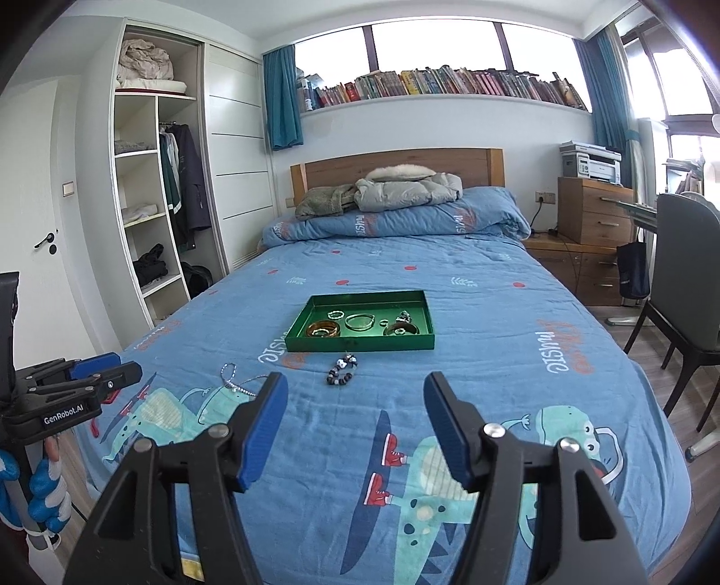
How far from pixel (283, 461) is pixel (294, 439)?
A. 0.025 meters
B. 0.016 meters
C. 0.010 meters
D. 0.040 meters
D
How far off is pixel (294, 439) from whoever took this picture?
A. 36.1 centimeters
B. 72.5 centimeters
A
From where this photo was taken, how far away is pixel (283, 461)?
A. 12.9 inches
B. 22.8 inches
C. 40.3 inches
A
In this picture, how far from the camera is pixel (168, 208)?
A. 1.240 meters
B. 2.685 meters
A
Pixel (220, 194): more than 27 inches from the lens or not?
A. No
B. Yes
B
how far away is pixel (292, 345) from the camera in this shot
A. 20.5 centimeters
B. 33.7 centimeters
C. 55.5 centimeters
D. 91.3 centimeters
C
